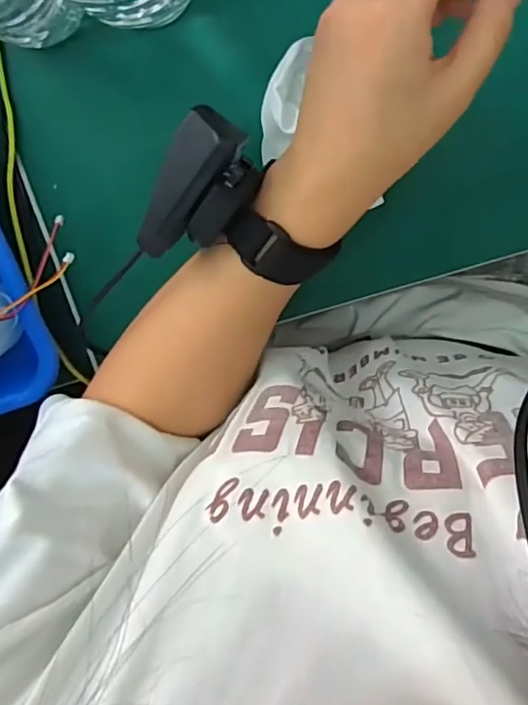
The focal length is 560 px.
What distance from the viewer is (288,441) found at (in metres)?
0.27

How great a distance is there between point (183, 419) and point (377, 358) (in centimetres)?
12.7

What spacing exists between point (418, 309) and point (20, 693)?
1.079 ft

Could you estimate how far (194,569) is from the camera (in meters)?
0.24

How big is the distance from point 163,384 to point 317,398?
0.08m

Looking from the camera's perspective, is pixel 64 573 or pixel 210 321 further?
pixel 210 321

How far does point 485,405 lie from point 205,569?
0.16 metres

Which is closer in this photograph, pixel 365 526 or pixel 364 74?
pixel 364 74

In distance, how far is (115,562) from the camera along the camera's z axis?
0.27m

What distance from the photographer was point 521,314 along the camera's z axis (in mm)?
445

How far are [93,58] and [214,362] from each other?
197mm

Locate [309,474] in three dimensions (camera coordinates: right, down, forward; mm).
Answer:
(22, 47, 255)

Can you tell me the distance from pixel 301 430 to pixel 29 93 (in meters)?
0.25

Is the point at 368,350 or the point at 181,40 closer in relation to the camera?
the point at 181,40

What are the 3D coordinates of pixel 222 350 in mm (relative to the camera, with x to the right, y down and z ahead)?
(-19, -7, 314)

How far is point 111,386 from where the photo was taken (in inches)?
13.05

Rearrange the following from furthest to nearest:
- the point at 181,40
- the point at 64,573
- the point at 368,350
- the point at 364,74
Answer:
1. the point at 368,350
2. the point at 181,40
3. the point at 64,573
4. the point at 364,74

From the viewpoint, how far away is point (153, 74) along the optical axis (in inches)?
12.84

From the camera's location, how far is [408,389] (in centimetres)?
32.3

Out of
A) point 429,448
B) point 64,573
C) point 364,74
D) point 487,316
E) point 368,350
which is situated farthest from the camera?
point 487,316

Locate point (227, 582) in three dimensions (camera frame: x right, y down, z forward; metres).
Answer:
(-0.010, 0.080, 0.238)

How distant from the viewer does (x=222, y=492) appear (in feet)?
0.86

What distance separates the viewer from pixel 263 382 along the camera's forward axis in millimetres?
322
